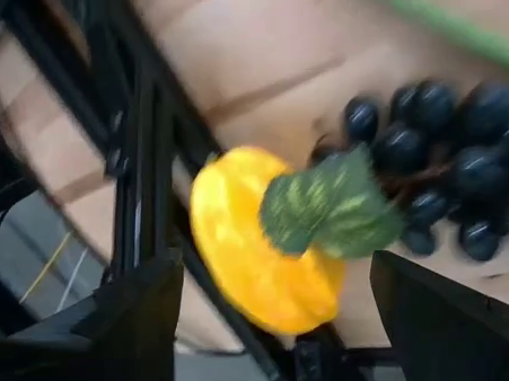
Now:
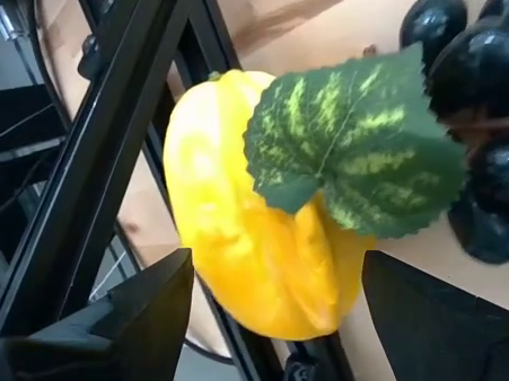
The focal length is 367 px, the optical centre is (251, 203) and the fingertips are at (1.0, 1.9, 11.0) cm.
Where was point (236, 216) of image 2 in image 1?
[255, 261]
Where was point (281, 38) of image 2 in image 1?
[247, 114]
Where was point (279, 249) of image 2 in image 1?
[293, 278]
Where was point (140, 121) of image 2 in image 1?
[164, 200]
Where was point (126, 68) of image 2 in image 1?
[146, 167]
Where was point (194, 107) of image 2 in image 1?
[207, 189]
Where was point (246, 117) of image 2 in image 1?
[256, 199]
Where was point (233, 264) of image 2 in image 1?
[258, 290]
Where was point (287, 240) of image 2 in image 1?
[298, 271]
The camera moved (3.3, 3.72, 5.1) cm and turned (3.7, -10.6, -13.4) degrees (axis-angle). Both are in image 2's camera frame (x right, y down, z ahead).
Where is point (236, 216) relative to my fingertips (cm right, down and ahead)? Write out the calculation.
Same point in image 1: (255, 261)
Lens distortion: small
Without the rotation = (255, 261) rotated by (-3.7, 10.6, 13.4) degrees = (307, 294)
Shift in y = 294 − 216 = 78 px
Pixels from centre = 294 − 203 = 91 px
Depth = (focal length × move down − pixels from centre × move ahead) ÷ shift = (367 × 3.72 − 91 × 5.1) ÷ 78 = (1365.24 − 464.1) ÷ 78 = 901.14 ÷ 78 = 11.6 cm
Right of the camera = (x − centre x) × depth ÷ focal length = (236 − 251) × 11.6 ÷ 367 = -0.5 cm
Down from the camera = (y − centre y) × depth ÷ focal length = (216 − 203) × 11.6 ÷ 367 = 0.4 cm
Offset = (right, down, depth) − fingertips = (-0.5, 0.4, 11.6) − (1.0, 1.9, 11.0) = (-1.5, -1.5, 0.6) cm
Is that point where the fingertips would close? maybe
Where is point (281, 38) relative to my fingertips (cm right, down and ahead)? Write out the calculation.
Same point in image 1: (247, 114)
Lens distortion: small
Without the rotation = (247, 114) rotated by (-3.7, 10.6, 13.4) degrees = (333, 147)
Shift in y = 147 − 38 = 109 px
Pixels from centre = 147 − 203 = -56 px
Depth = (focal length × move down − pixels from centre × move ahead) ÷ shift = (367 × 3.72 − (-56) × 5.1) ÷ 109 = (1365.24 − (-285.6)) ÷ 109 = 1650.84 ÷ 109 = 15.1 cm
Right of the camera = (x − centre x) × depth ÷ focal length = (281 − 251) × 15.1 ÷ 367 = 1.2 cm
Down from the camera = (y − centre y) × depth ÷ focal length = (38 − 203) × 15.1 ÷ 367 = -6.8 cm
Offset = (right, down, depth) − fingertips = (1.2, -6.8, 15.1) − (1.0, 1.9, 11.0) = (0.2, -8.7, 4.1) cm
Is that point where the fingertips would close? no
